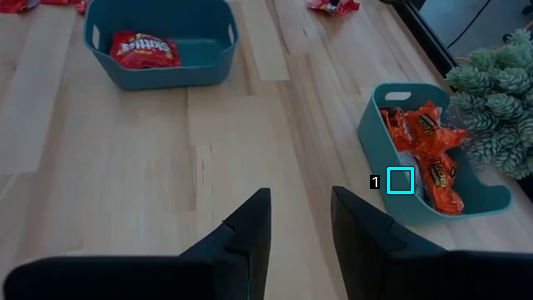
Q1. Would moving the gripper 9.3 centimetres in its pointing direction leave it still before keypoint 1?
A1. yes

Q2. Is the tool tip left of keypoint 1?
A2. yes

